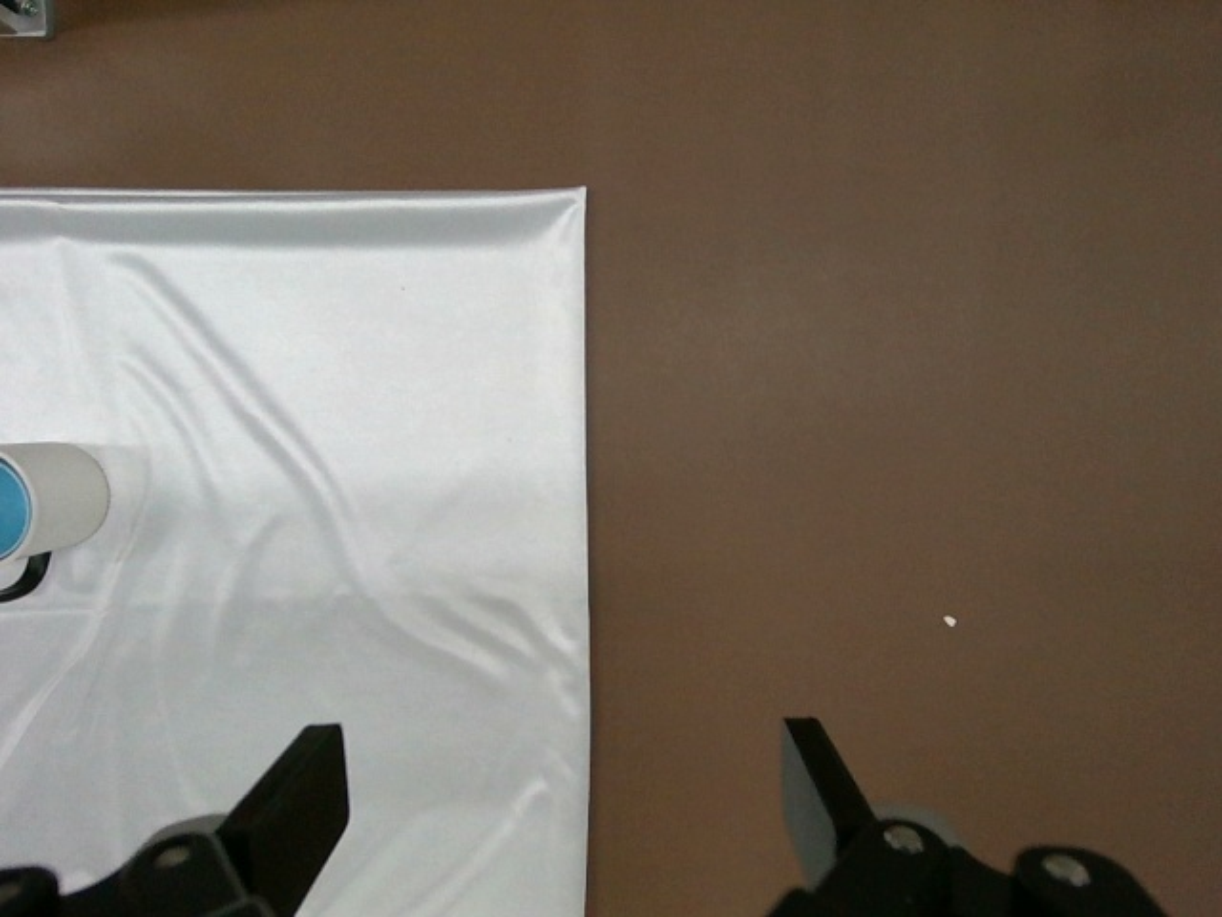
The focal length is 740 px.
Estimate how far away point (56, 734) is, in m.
0.626
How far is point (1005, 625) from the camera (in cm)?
60.7
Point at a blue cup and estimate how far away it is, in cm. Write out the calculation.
Position in the image: (6, 505)
Edge pixels: (16, 470), (16, 551)
Size in the image = 551 - 470 = 81 px
Actual size ≈ 5.7 cm
Depth = focal length · actual size / size in the image = 740 · 5.7 / 81 = 52.1 cm
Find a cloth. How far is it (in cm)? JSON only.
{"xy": [287, 478], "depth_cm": 60.7}
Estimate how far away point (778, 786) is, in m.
0.620
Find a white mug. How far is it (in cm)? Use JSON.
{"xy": [67, 497], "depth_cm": 56.9}
